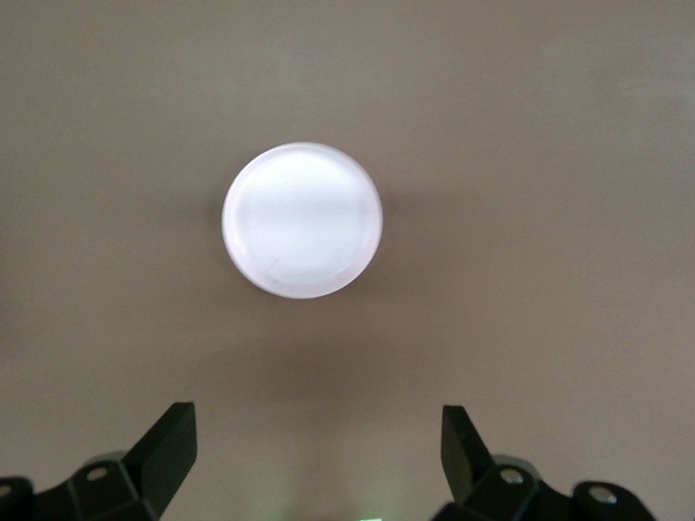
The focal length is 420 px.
Input: From the wrist camera, does the white plate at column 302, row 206 show up left or right of the gripper?
Output: left
Input: Please tell me how far I should go up or down in the gripper's frame to center on the white plate. Give it in mm. Use signs: + is up.
Output: +86
Input: How far away does the white plate sit from the point where this was shot in mm?
Output: 505
